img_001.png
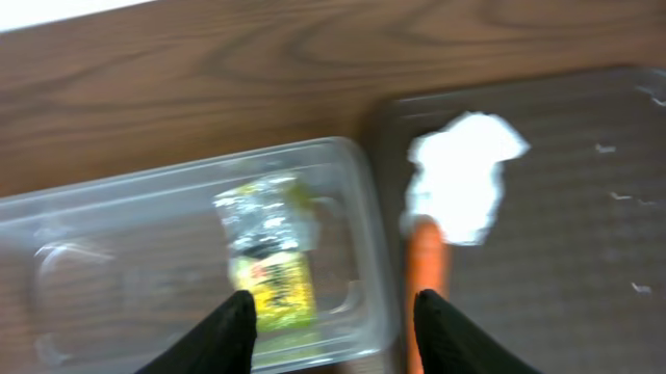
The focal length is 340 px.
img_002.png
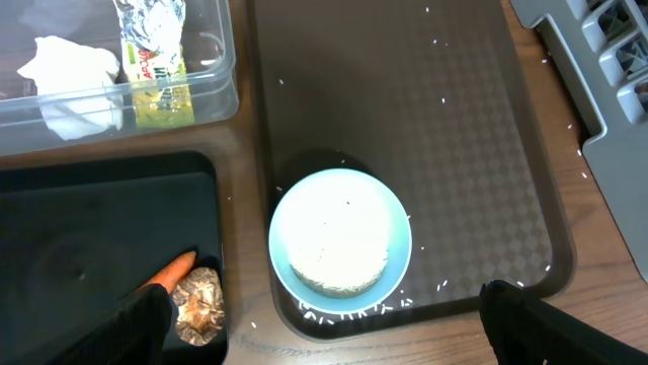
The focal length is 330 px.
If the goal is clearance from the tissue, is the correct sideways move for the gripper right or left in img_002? Right
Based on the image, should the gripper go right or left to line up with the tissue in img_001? Right
